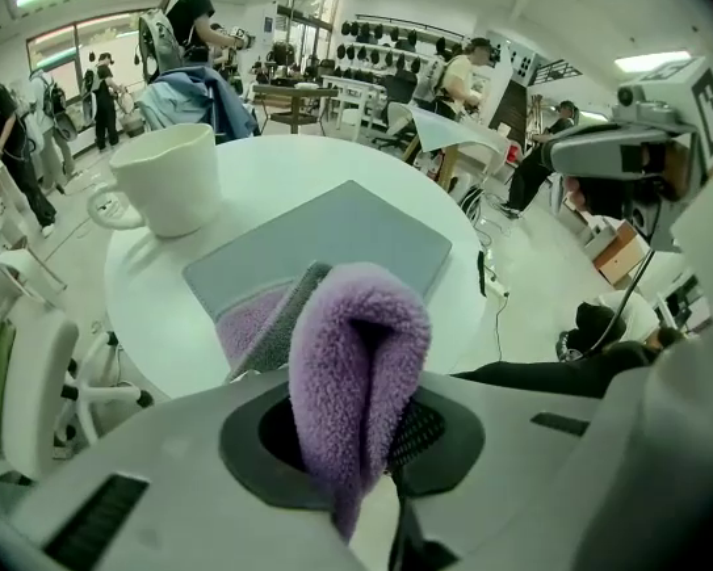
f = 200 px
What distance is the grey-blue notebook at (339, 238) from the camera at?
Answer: 7.1 in
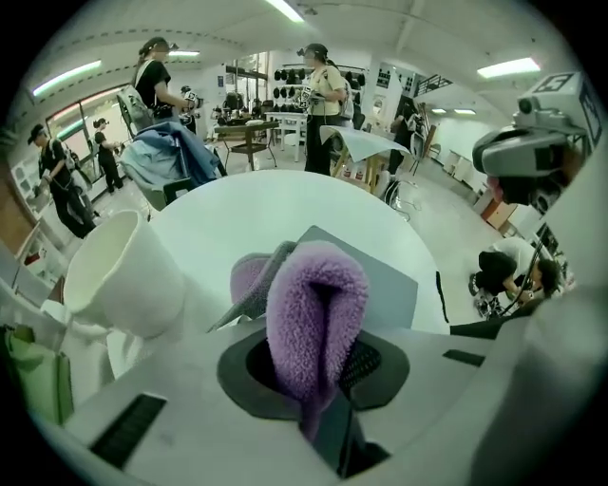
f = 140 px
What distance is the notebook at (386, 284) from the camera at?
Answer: 5.5 in
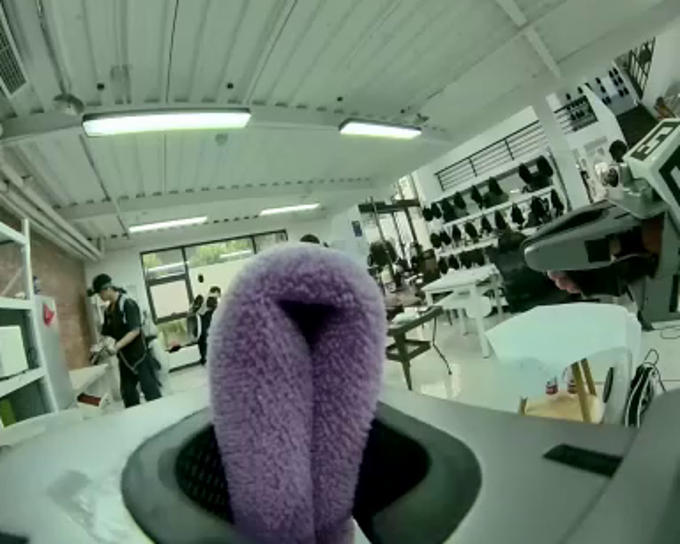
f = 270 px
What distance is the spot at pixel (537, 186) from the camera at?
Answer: 115.0 in
